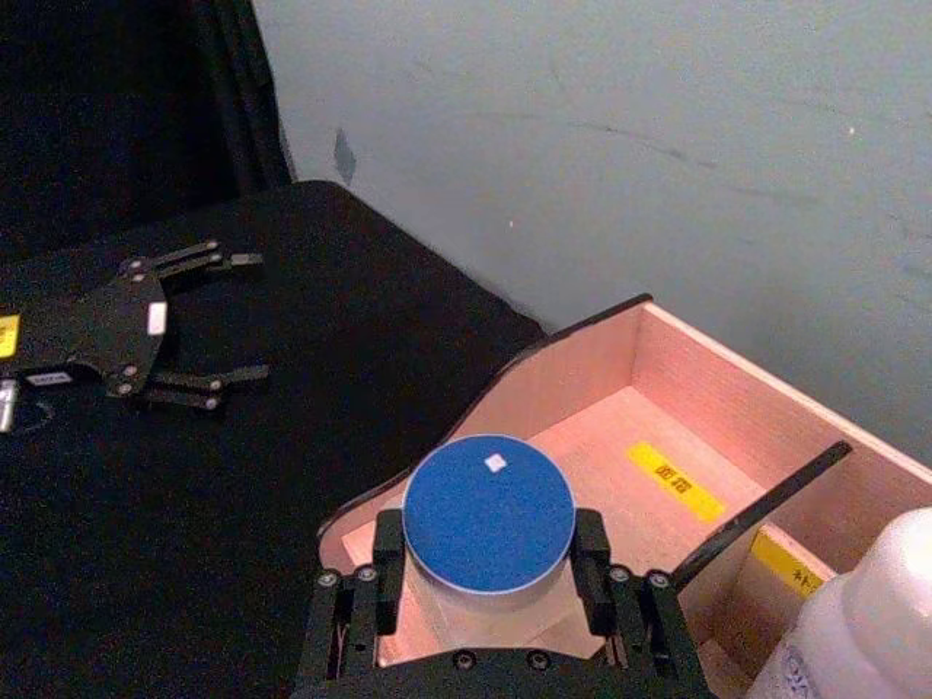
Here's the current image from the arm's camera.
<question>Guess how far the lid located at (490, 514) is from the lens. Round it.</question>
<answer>around 0.15 metres</answer>
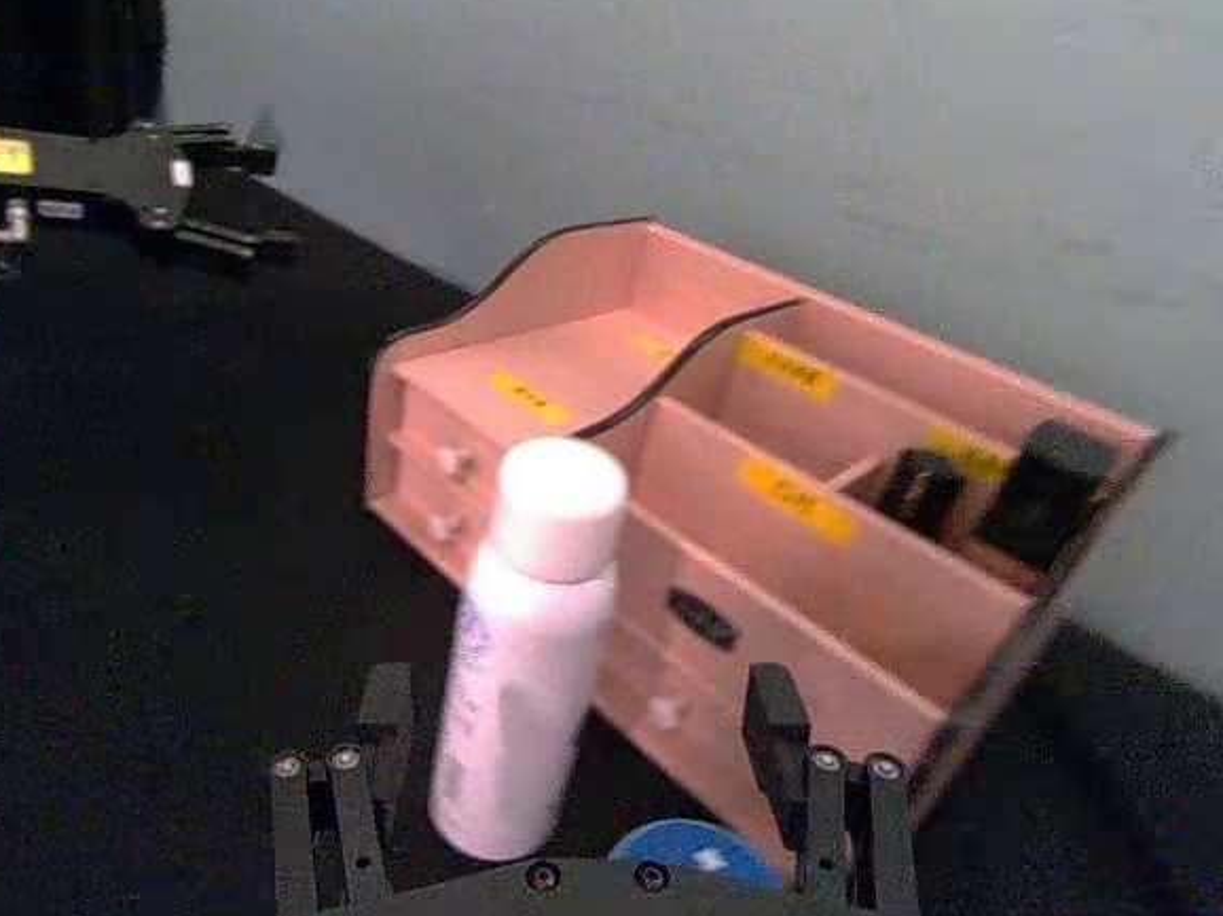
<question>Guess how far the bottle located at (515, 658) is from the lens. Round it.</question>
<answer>around 0.23 metres</answer>
